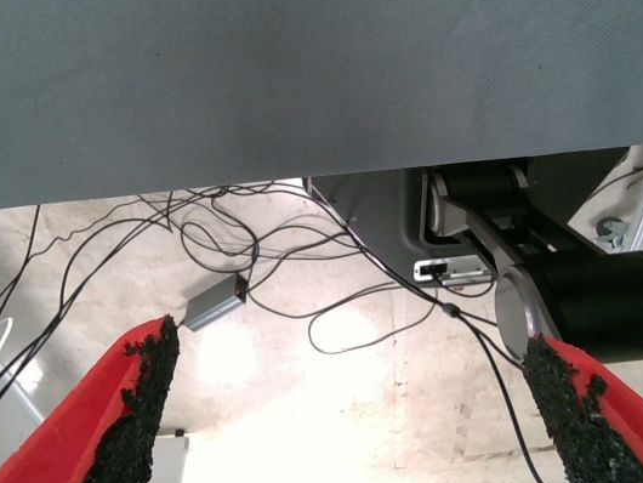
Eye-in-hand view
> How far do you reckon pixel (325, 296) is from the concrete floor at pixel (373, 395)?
0.59 m
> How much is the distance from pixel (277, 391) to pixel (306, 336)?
0.33 m
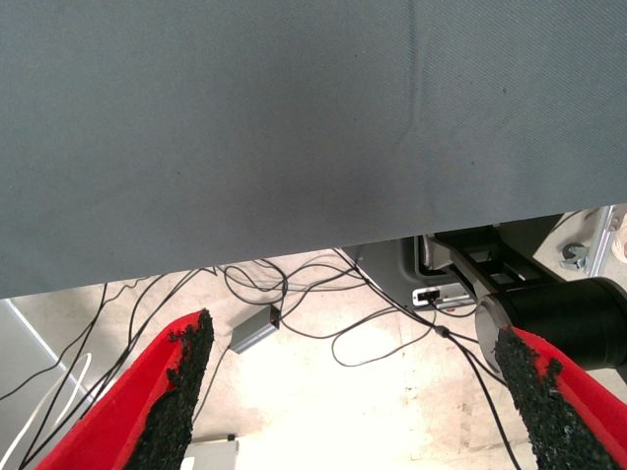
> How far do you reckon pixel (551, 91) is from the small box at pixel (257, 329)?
1.35 m
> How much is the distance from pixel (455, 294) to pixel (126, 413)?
1.04 m
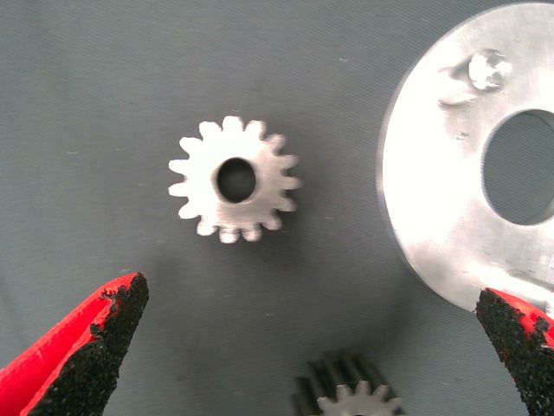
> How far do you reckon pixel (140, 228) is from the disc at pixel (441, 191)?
0.12 m
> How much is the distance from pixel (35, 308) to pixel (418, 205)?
0.16 m
